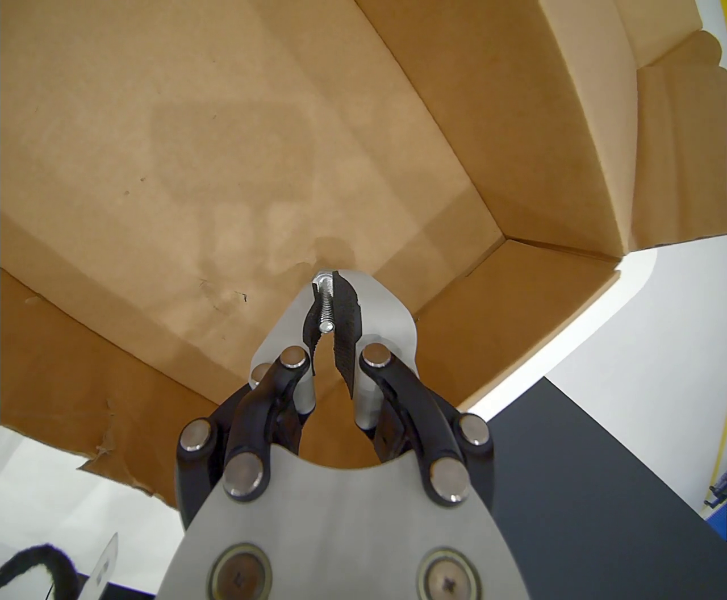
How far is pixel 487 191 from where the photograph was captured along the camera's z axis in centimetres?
14.5

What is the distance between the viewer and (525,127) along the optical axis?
0.322ft

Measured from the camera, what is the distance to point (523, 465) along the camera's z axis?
2.215 ft

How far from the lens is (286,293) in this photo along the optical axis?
0.155 m

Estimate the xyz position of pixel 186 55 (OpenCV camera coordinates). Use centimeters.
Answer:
(-6.8, -9.7, 10.7)

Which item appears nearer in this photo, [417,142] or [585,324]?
[417,142]

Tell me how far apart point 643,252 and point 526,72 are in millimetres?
213

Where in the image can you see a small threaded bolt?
(325,307)

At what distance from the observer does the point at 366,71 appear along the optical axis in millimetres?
121

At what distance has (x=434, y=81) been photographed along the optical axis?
0.114 m

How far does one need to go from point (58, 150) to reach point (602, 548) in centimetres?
93.0

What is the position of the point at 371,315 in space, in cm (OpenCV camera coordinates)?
(0.7, 0.9, 10.1)

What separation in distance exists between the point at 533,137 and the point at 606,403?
222.7 cm

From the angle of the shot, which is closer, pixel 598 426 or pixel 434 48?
pixel 434 48

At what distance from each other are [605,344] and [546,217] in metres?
1.745

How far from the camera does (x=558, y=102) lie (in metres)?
0.082

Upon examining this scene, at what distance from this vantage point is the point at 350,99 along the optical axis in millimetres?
124
